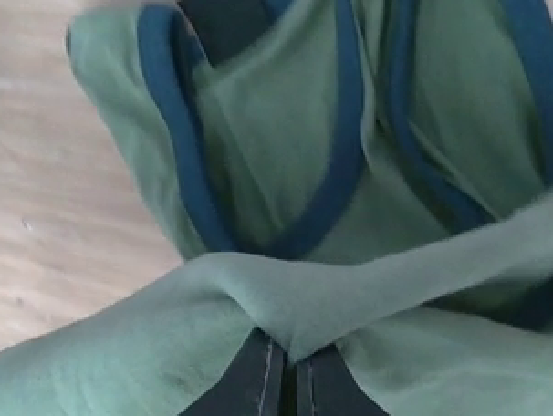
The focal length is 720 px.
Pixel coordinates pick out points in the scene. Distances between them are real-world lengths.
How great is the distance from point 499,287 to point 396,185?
69 mm

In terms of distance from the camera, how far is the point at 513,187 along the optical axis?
30.0 cm

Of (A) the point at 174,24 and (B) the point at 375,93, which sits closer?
(B) the point at 375,93

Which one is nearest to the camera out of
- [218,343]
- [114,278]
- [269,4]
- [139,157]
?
[218,343]

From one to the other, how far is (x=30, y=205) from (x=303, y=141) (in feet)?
0.628

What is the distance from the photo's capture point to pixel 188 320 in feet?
0.533

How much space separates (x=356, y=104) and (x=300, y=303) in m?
0.186

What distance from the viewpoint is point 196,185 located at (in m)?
0.358

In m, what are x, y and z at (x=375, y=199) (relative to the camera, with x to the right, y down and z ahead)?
(0.045, -0.004, 0.327)

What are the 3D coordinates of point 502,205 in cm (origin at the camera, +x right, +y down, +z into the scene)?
(9.7, -0.1, 30.3)

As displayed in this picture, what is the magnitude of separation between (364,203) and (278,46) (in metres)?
0.082

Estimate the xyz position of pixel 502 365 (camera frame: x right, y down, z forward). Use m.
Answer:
(0.079, 0.055, 0.245)

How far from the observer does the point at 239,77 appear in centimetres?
34.6

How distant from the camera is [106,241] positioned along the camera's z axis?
1.370ft

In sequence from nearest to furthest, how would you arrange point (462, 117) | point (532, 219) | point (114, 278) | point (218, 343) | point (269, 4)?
point (218, 343), point (532, 219), point (462, 117), point (269, 4), point (114, 278)

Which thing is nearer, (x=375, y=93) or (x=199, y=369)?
(x=199, y=369)

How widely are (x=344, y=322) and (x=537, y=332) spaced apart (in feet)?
0.521

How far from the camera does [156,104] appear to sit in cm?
36.3

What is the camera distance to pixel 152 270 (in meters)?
0.408

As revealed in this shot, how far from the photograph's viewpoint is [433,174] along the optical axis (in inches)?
12.24

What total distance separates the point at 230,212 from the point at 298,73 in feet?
0.253

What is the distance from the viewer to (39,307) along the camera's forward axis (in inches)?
17.94

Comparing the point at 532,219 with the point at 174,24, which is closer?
the point at 532,219
